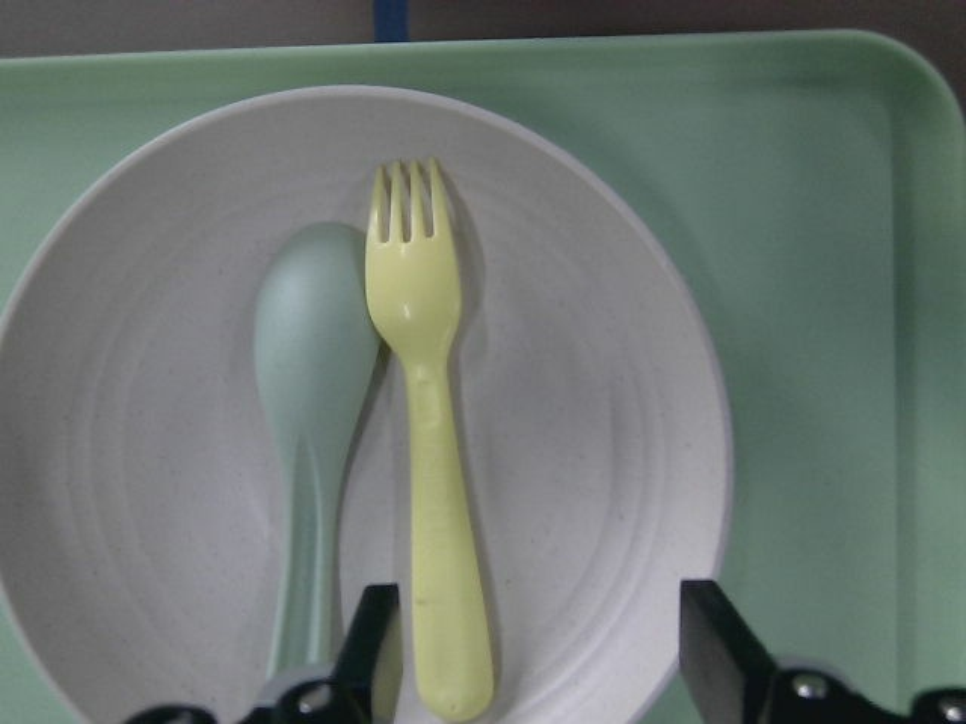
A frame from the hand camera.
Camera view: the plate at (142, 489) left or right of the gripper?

Left

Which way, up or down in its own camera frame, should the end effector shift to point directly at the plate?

Up

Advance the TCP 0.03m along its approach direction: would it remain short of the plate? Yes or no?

Yes

